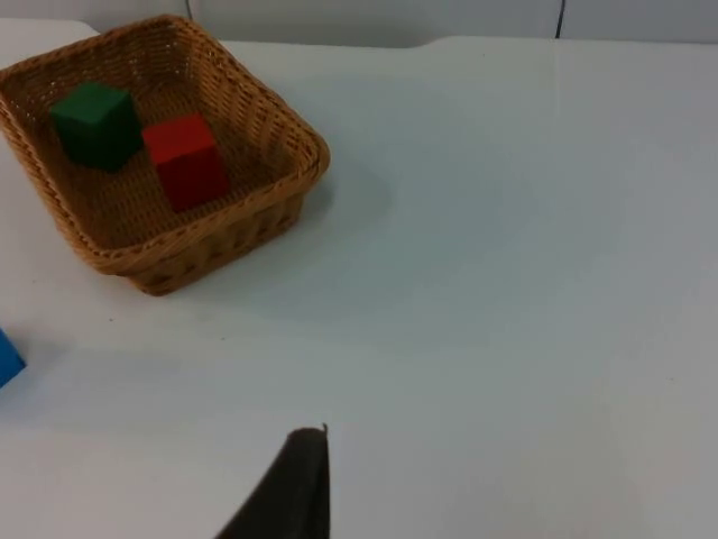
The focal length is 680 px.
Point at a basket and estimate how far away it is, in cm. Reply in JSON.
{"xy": [118, 221], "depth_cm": 55.1}
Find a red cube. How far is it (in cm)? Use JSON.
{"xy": [181, 145], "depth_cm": 52.6}
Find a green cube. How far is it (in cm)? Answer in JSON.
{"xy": [95, 120], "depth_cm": 55.3}
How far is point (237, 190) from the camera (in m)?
0.567
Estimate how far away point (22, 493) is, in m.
0.416
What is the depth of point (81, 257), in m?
0.458
